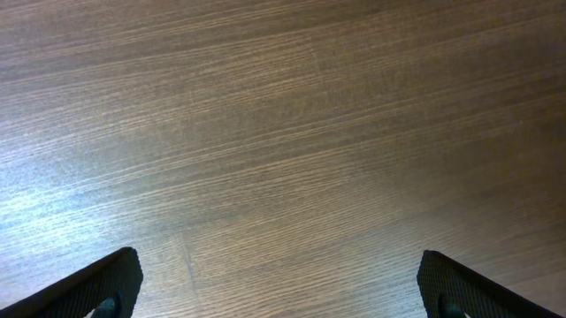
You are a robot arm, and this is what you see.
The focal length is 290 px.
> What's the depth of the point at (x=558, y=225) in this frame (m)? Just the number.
0.285
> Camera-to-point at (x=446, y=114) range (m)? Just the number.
0.281
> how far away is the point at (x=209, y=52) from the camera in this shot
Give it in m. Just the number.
0.269
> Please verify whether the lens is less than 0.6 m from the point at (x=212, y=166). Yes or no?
yes
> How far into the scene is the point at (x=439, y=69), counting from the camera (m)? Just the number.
0.282
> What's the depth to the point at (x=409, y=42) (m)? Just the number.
0.281
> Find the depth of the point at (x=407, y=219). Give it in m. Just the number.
0.277
